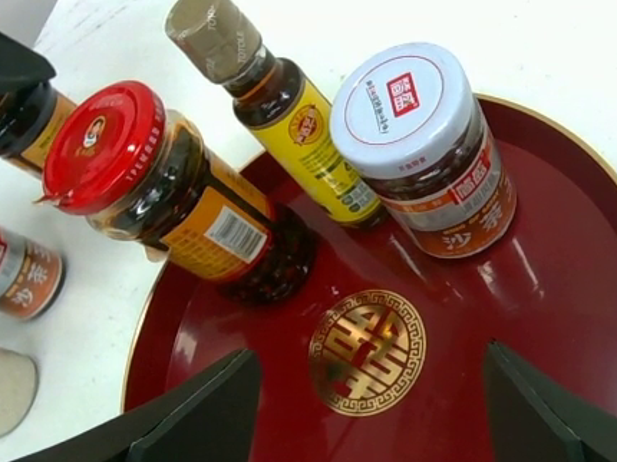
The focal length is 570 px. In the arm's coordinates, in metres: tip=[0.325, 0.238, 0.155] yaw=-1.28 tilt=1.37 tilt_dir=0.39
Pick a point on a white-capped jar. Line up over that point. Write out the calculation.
White-capped jar: at (415, 138)
Going straight down, the gripper lands at: (505, 450)
Gap right in the image: about 0.002 m
Gap up in the image: about 0.101 m
Image right, in the arm's axes = (cos(yaw), sin(yaw)) = (cos(-1.28), sin(-1.28)) = (0.287, -0.958)
Image up, in the arm's axes = (-sin(yaw), cos(yaw)) = (0.958, 0.287)
Move = gap right * image right + gap up * image up = 0.002 * (0.287, -0.958) + 0.101 * (0.958, 0.287) = (0.097, 0.027) m
Target = tip + move = (0.325, 0.238) + (0.097, 0.027) = (0.422, 0.265) m
Distance to move = sqrt(0.097^2 + 0.027^2) = 0.101 m
Lined up already (within 0.02 m)? 0.101 >= 0.02, so no
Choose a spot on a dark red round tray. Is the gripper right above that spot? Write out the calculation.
Dark red round tray: at (573, 353)
Going straight down, the gripper lands at: (505, 450)
Gap right in the image: about 0.036 m
Gap up in the image: about 0.040 m
Image right, in the arm's axes = (cos(yaw), sin(yaw)) = (cos(-1.28), sin(-1.28)) = (0.287, -0.958)
Image up, in the arm's axes = (-sin(yaw), cos(yaw)) = (0.958, 0.287)
Move = gap right * image right + gap up * image up = 0.036 * (0.287, -0.958) + 0.040 * (0.958, 0.287) = (0.049, -0.023) m
Target = tip + move = (0.325, 0.238) + (0.049, -0.023) = (0.374, 0.215) m
Distance to move = sqrt(0.049^2 + (-0.023)^2) = 0.054 m
Lined up (within 0.02 m)? 0.054 >= 0.02, so no
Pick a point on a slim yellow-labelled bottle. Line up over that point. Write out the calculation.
Slim yellow-labelled bottle: at (273, 93)
Going straight down, the gripper lands at: (505, 450)
Gap right in the image: about -0.055 m
Gap up in the image: about 0.136 m
Image right, in the arm's axes = (cos(yaw), sin(yaw)) = (cos(-1.28), sin(-1.28)) = (0.287, -0.958)
Image up, in the arm's axes = (-sin(yaw), cos(yaw)) = (0.958, 0.287)
Move = gap right * image right + gap up * image up = -0.055 * (0.287, -0.958) + 0.136 * (0.958, 0.287) = (0.115, 0.092) m
Target = tip + move = (0.325, 0.238) + (0.115, 0.092) = (0.440, 0.330) m
Distance to move = sqrt(0.115^2 + 0.092^2) = 0.147 m
Lined up already (within 0.02 m)? 0.147 >= 0.02, so no
